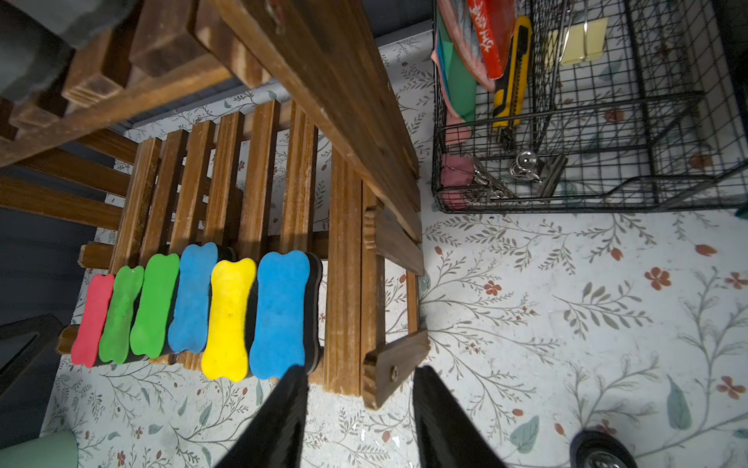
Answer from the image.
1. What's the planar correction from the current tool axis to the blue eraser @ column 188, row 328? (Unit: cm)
Left by 12.5 cm, then down by 5.5 cm.
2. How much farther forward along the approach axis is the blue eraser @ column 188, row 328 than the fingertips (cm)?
7.5 cm.
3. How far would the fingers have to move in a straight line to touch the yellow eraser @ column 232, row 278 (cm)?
12.6 cm.
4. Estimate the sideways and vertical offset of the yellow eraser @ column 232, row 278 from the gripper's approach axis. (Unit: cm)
Left by 9.1 cm, then down by 2.2 cm.
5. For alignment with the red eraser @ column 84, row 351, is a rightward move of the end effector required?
No.
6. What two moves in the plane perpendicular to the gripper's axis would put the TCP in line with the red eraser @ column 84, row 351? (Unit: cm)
Left by 23.9 cm, then down by 10.0 cm.
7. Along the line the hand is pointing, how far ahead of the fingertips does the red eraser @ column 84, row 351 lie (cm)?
9.2 cm.
